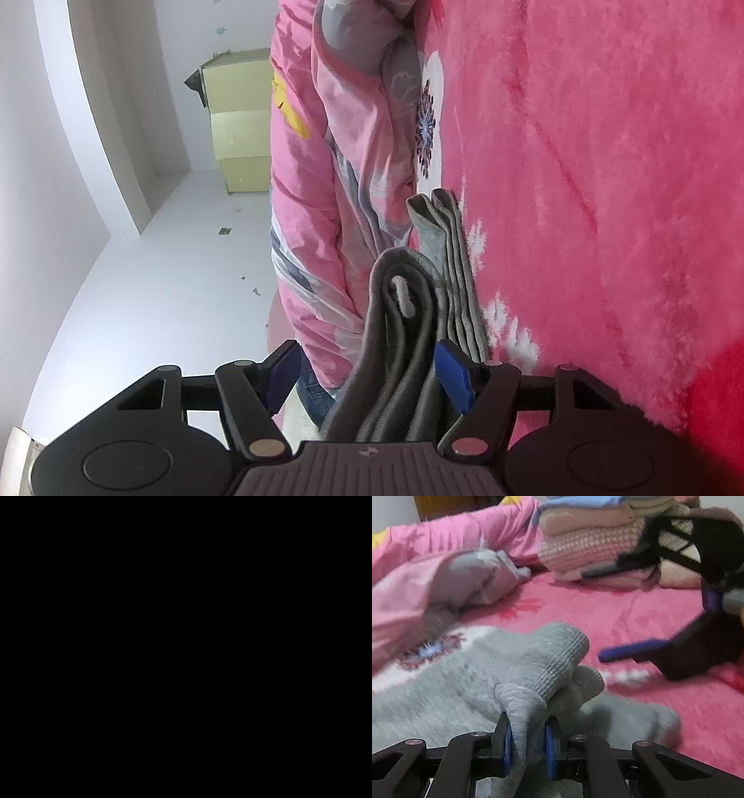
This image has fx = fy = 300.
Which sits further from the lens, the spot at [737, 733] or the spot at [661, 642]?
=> The spot at [661, 642] is the more distant one.
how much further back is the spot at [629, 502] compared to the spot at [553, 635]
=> The gap is 29.0 cm.
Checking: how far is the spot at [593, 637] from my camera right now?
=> Close to 36.0 cm.
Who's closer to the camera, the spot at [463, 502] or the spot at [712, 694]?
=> I'd say the spot at [712, 694].
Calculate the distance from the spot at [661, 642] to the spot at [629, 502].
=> It's about 32.3 cm.
